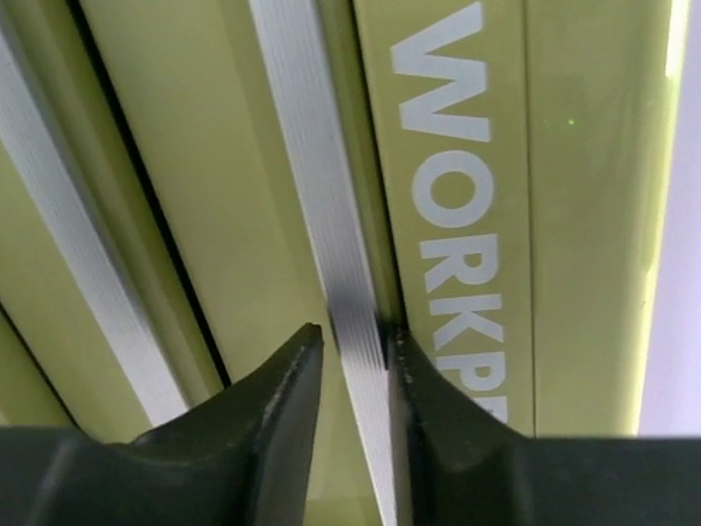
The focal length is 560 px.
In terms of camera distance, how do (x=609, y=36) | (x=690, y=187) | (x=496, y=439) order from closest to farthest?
(x=496, y=439)
(x=609, y=36)
(x=690, y=187)

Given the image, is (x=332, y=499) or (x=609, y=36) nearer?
(x=609, y=36)

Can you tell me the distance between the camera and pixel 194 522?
53mm

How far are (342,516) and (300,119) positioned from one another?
15.5 cm

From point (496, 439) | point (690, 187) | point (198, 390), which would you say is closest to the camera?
point (496, 439)

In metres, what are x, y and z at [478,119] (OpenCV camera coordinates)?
(0.025, -0.028, 0.106)

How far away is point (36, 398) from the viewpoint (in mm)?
182

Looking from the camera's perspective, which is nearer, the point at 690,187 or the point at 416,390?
the point at 416,390

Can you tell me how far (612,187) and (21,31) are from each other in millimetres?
123

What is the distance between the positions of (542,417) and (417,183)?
0.251 feet

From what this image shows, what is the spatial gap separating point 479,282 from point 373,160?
37 millimetres

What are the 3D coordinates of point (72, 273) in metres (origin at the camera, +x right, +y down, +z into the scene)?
(-0.069, 0.003, 0.140)

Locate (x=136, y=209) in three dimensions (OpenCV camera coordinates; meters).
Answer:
(-0.053, -0.013, 0.140)

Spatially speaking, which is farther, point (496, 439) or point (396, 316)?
point (396, 316)

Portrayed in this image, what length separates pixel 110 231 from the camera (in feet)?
0.451

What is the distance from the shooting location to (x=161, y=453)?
0.066m

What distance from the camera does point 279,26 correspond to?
0.333 ft

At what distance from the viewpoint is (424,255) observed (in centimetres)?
12.5

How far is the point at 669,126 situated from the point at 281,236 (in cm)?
8.9

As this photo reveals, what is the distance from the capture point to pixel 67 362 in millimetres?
177

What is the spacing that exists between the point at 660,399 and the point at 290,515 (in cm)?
54.2

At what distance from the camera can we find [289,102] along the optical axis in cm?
10.9

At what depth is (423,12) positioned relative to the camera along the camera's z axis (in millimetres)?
97
